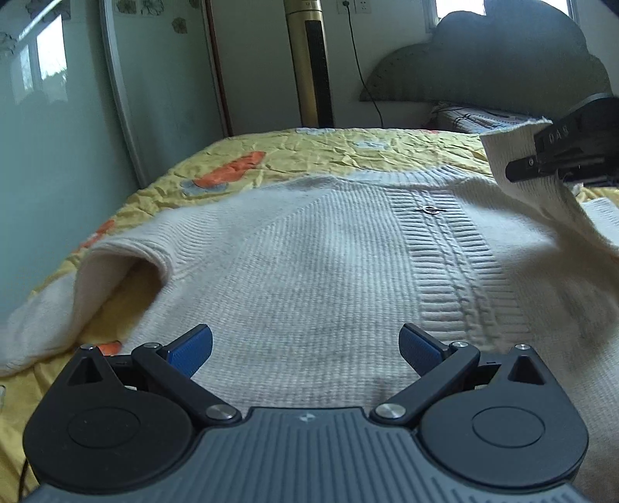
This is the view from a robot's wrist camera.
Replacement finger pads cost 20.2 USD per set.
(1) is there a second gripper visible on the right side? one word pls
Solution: Yes
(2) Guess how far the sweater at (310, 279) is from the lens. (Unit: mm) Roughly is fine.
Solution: The sweater at (310, 279) lies at roughly 225 mm from the camera.
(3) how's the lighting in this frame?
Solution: The room is fairly dim, with bright daylight coming through the window at the back.
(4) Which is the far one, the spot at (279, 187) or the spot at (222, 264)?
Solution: From the camera's viewpoint, the farther of the spot at (279, 187) and the spot at (222, 264) is the spot at (279, 187).
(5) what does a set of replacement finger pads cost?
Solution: A set costs 20.2 USD.
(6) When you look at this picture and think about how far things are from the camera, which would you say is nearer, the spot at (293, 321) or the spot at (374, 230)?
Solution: The nearer to the camera, of the spot at (293, 321) and the spot at (374, 230), is the spot at (293, 321).
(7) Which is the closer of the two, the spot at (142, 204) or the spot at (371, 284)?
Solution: In the depth comparison of the spot at (142, 204) and the spot at (371, 284), the closer one is the spot at (371, 284).
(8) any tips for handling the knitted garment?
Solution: Pinch it gently and lift slowly so the knit doesn't snag or stretch.
